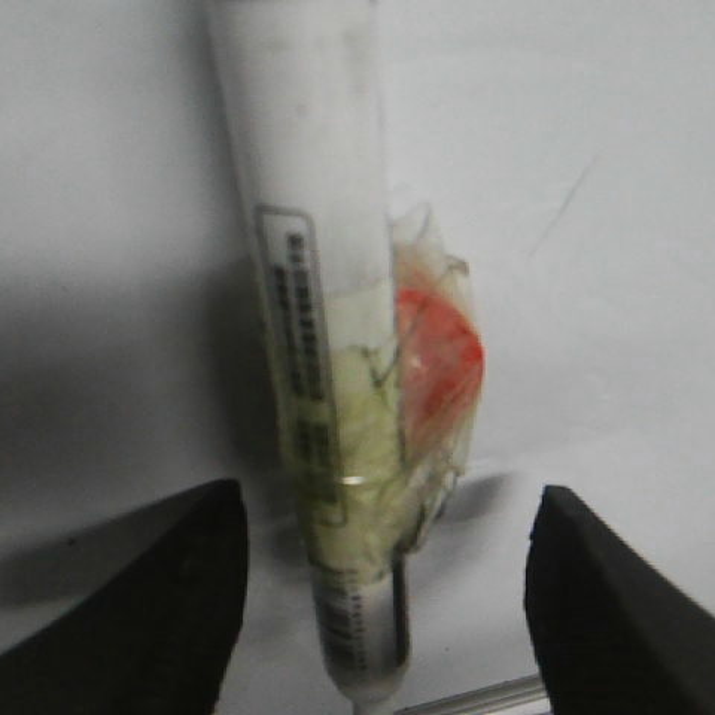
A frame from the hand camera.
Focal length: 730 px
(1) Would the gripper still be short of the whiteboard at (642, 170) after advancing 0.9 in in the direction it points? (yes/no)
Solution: no
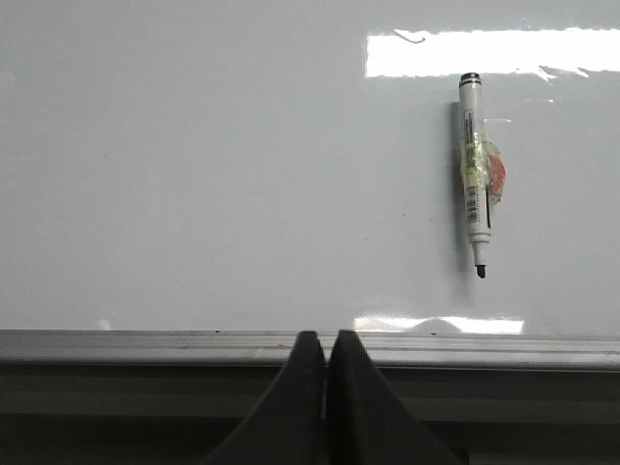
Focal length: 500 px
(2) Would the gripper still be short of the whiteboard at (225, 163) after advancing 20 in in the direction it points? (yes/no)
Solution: no
